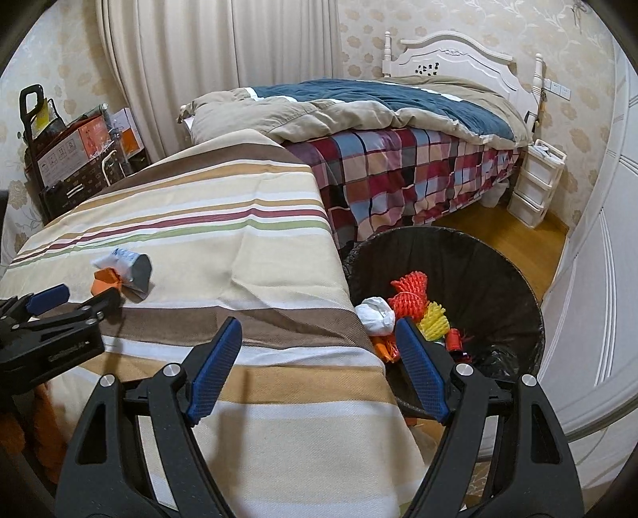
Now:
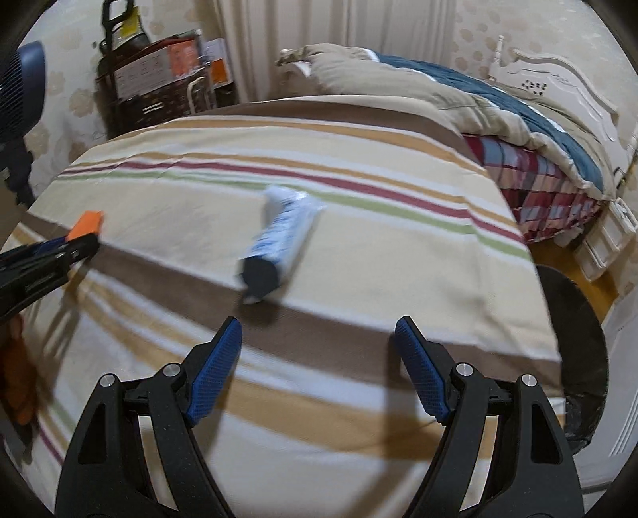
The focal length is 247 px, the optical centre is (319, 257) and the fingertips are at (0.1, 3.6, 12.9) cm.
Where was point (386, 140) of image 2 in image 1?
[213, 176]
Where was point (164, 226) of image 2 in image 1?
[72, 281]
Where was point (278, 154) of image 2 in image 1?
[138, 214]
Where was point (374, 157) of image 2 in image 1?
[196, 194]
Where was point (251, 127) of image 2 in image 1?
[126, 198]
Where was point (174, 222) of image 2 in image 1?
[77, 278]
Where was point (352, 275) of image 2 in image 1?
[155, 282]
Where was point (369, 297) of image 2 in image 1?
[161, 292]
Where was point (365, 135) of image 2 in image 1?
[198, 178]
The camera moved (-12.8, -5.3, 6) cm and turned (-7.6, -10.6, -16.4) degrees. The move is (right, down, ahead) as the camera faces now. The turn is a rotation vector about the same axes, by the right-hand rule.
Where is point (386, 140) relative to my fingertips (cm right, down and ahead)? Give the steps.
Same point in image 1: (213, 176)
Lens distortion: too large to triangulate
Depth by eye ≈ 25.2 cm
Right of the camera ≈ 7.7 cm
Down from the camera ≈ -13.4 cm
From the fingertips = (right, down, depth) - fingertips = (7.7, -13.4, 25.2) - (0.1, 3.6, 12.9) = (7.6, -17.0, 12.3) cm
Is that point where the fingertips would close? no
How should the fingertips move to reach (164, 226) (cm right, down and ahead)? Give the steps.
Same point in image 1: (72, 281)
Lens distortion: too large to triangulate
Depth by eye ≈ 17.0 cm
Right of the camera ≈ -12.5 cm
Down from the camera ≈ -2.5 cm
From the fingertips = (right, down, depth) - fingertips = (-12.5, -2.5, 17.0) - (0.1, 3.6, 12.9) = (-12.6, -6.1, 4.1) cm
Is that point where the fingertips would close? no
